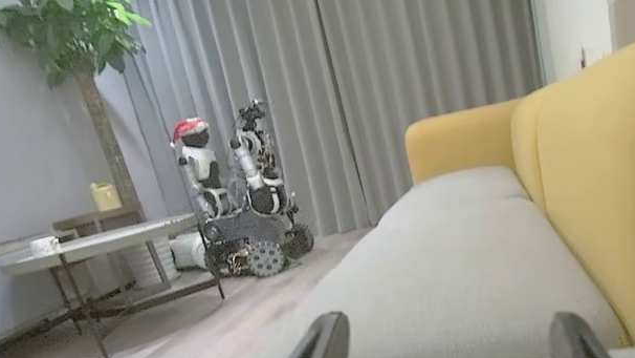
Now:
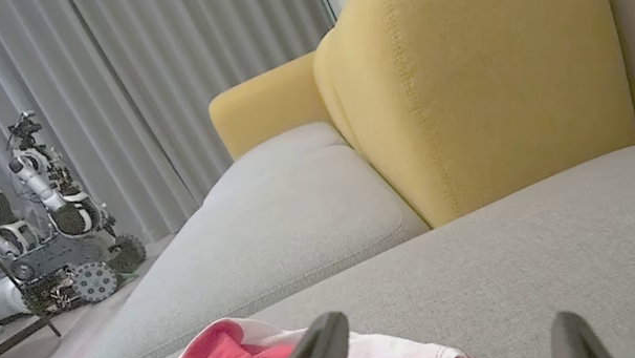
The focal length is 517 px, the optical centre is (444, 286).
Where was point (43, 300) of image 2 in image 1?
[219, 262]
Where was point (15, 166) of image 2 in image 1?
[234, 143]
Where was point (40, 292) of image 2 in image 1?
[219, 254]
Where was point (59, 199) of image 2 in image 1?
[259, 181]
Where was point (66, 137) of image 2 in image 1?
[280, 127]
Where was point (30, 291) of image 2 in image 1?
[213, 251]
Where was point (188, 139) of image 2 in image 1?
[378, 152]
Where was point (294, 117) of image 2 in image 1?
[481, 156]
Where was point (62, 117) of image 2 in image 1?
[282, 110]
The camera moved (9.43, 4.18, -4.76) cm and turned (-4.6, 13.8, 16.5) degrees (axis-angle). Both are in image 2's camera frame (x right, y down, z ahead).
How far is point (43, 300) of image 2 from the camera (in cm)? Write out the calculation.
Same point in image 1: (219, 262)
Lens distortion: too large to triangulate
Depth by eye ≈ 274.1 cm
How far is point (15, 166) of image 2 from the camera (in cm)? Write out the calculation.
Same point in image 1: (234, 143)
Lens distortion: too large to triangulate
Depth by eye ≈ 249.6 cm
